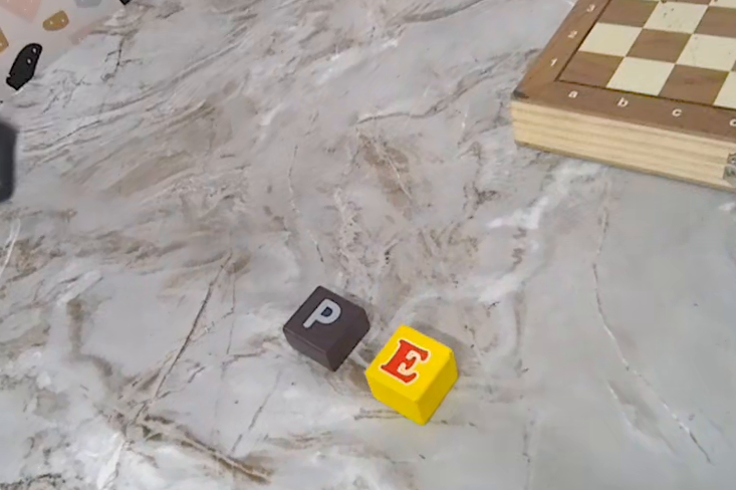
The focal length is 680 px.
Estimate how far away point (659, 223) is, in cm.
32.4
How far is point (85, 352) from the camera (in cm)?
37.0
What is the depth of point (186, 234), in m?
0.41
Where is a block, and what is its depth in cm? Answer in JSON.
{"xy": [414, 372], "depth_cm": 28.6}
